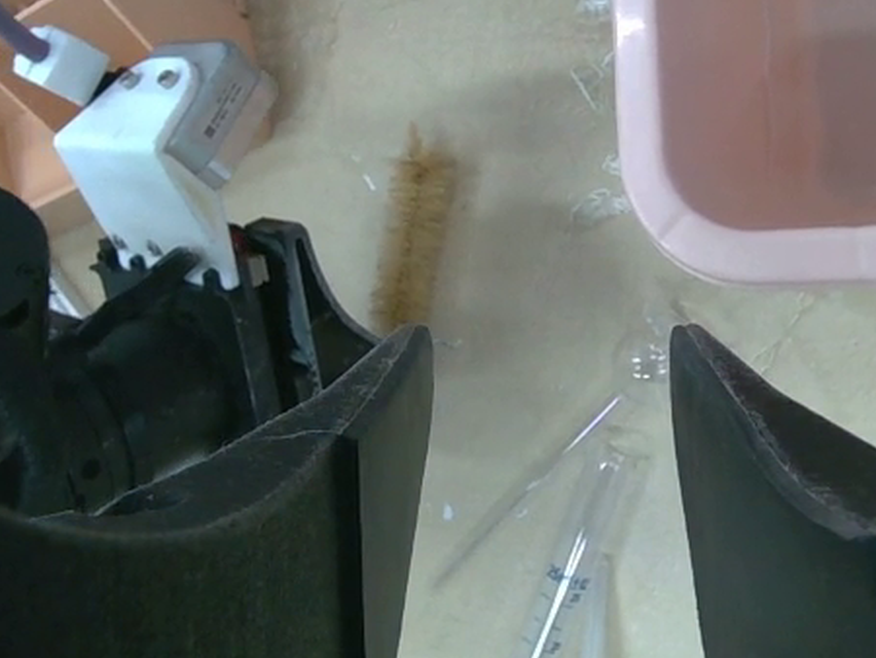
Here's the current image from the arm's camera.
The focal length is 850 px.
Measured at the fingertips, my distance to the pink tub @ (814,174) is 0.20 metres.
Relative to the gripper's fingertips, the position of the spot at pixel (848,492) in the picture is lower.
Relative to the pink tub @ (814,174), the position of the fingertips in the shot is lower.
